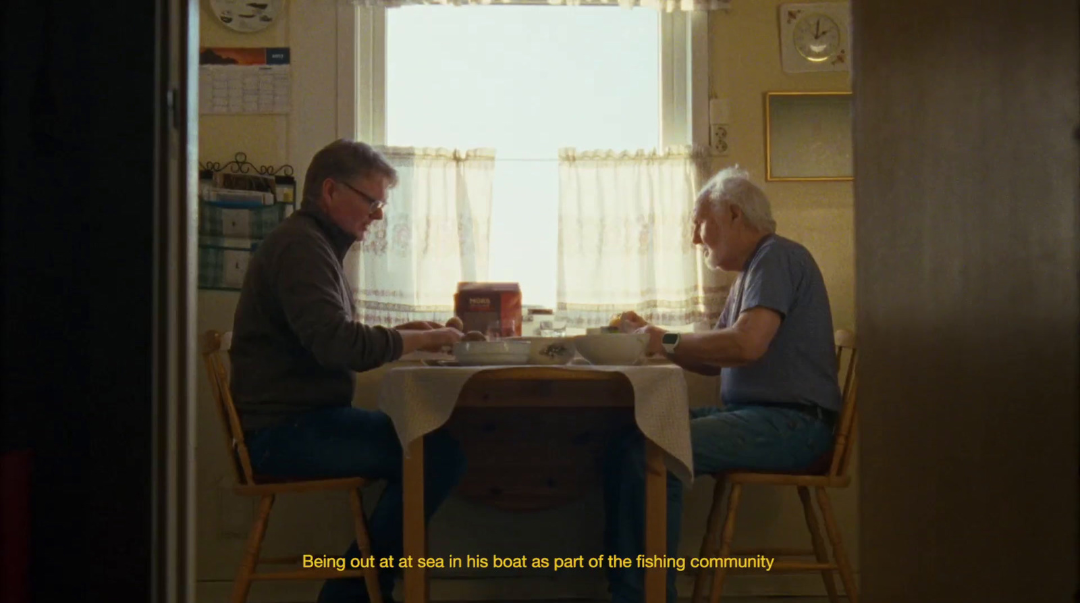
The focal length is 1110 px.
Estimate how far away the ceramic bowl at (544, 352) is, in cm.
252.3
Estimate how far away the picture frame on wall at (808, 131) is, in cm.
333.0
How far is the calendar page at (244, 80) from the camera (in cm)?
326.0
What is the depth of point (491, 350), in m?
2.469
